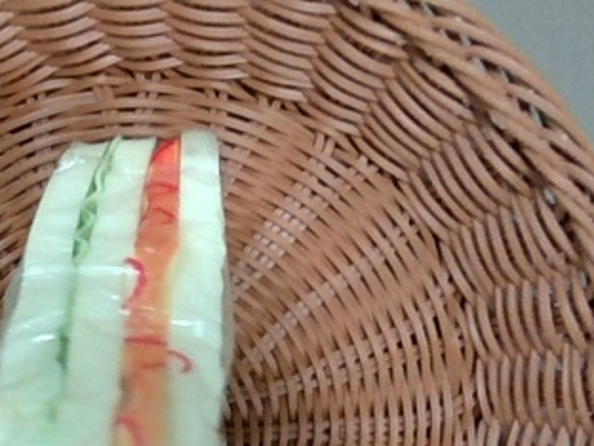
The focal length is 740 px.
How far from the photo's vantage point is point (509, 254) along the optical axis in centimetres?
22.6

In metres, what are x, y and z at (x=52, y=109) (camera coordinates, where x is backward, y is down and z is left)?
(-0.230, -0.036, 0.077)

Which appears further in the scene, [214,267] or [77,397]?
[214,267]

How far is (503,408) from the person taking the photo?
0.238 meters

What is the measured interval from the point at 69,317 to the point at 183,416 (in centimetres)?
3.5

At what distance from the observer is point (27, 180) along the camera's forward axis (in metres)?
0.231

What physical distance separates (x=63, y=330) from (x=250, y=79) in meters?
0.108

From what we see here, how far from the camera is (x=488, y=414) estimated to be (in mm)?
242

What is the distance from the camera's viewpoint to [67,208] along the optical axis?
187mm

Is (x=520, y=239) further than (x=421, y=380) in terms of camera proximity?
No

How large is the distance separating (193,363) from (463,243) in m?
0.112

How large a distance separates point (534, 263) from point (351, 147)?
0.065 meters

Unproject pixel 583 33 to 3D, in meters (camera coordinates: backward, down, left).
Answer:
(-0.262, -0.061, -0.092)

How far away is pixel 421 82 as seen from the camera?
21.0cm

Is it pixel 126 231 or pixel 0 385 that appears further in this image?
pixel 126 231

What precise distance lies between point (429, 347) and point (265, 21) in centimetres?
11.4

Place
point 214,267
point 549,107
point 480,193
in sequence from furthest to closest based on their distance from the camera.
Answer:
point 480,193, point 549,107, point 214,267

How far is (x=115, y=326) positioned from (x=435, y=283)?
0.122m

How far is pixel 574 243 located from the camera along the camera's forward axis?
0.689 ft

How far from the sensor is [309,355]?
9.48 inches

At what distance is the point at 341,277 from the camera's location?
0.242 metres

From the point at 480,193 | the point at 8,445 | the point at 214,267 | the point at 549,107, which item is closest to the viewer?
the point at 8,445

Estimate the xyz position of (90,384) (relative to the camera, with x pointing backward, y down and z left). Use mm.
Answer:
(-146, 33, 42)
